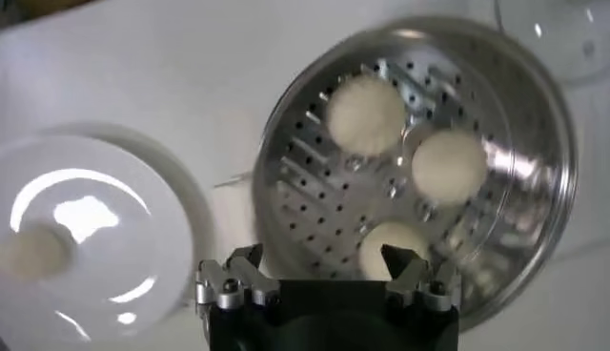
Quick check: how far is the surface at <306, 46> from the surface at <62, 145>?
approximately 35.7 centimeters
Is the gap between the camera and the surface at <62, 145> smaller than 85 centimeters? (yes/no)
yes
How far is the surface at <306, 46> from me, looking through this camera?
approximately 43.6 centimeters
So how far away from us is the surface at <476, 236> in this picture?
approximately 36.5 centimeters
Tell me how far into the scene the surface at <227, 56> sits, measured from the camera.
approximately 43.0 centimeters
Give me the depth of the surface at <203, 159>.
approximately 46.0 centimeters
